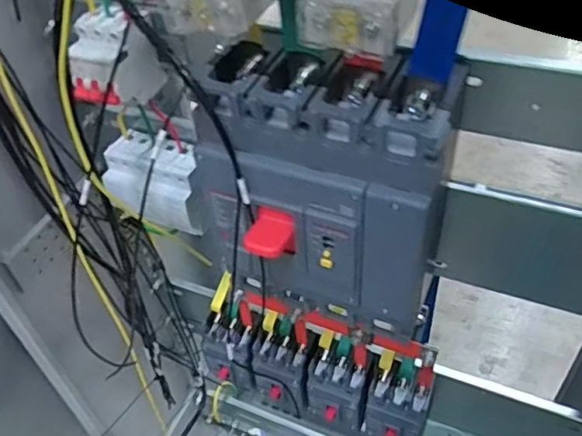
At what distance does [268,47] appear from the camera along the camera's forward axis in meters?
0.456

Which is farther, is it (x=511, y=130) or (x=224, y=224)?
(x=224, y=224)

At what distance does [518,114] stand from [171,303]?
24.53 inches

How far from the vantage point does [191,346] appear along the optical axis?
3.296 feet

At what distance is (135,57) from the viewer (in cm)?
52.0

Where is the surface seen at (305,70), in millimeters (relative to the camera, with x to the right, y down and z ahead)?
(11, -117, 457)

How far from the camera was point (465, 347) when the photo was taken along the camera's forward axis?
4.798ft

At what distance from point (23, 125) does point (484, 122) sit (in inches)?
16.98

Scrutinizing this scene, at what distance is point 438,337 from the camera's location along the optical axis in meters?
1.483

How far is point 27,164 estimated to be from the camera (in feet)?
1.891

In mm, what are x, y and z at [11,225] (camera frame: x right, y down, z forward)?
(-308, 8, 631)

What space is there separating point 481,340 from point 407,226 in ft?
3.782

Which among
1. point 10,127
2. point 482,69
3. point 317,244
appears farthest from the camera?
point 10,127

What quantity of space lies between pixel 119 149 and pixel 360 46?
0.353 meters

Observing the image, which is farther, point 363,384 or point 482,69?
point 363,384

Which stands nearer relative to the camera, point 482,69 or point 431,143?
point 431,143

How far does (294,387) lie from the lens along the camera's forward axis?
778 millimetres

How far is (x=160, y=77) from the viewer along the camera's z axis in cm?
53.9

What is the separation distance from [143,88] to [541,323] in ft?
4.368

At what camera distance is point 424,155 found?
390mm

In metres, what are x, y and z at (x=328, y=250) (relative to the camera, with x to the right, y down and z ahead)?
(0.031, 0.027, 0.477)

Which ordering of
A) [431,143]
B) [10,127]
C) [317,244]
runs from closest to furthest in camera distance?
[431,143] < [317,244] < [10,127]

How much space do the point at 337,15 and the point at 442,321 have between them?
1268 mm
